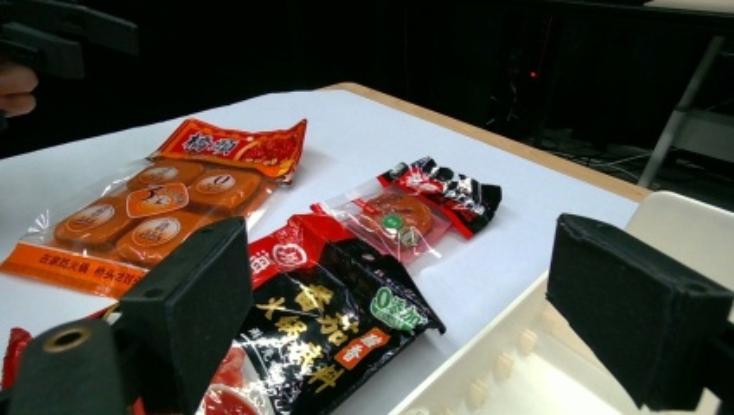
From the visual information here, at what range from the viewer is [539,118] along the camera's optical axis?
1609 millimetres

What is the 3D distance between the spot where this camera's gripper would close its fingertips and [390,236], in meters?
0.195

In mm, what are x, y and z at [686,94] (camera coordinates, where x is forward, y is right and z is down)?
(1293, 1108, -392)

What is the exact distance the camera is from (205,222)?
0.323m

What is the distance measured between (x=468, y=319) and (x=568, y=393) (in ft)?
0.232

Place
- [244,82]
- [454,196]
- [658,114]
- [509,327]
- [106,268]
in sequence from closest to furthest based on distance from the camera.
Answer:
1. [509,327]
2. [106,268]
3. [454,196]
4. [244,82]
5. [658,114]

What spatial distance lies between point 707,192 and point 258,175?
1948 millimetres

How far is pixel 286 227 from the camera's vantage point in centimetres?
30.0

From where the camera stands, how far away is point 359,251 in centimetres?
27.4

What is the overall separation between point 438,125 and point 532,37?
1.643 metres

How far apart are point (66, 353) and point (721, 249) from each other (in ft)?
0.933

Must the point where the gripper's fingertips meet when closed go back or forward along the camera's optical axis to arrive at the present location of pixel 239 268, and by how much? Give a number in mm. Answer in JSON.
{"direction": "back", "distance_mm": 23}

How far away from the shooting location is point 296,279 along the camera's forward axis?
0.841ft

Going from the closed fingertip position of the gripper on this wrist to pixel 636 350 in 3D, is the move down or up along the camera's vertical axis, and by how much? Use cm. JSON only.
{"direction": "down", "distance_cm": 2.1}

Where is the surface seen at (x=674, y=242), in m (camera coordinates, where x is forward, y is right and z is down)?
(0.222, 0.183, 0.021)

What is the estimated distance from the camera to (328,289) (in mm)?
254

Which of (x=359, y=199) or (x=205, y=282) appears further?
(x=359, y=199)

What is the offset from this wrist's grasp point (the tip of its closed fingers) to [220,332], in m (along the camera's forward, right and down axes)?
(-0.033, -0.040, 0.020)

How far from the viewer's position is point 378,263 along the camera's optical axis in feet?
0.863

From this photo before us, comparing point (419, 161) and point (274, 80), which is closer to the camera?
point (419, 161)

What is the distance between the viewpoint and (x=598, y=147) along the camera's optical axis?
1.925 metres

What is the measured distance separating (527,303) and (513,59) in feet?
6.143

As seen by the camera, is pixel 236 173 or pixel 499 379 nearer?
pixel 499 379

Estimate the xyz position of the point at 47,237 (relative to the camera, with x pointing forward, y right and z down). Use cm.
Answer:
(30.9, -26.3, 2.5)

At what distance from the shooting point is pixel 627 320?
7.2 centimetres

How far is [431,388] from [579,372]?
0.115 metres

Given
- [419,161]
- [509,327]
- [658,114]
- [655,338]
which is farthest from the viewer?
[658,114]
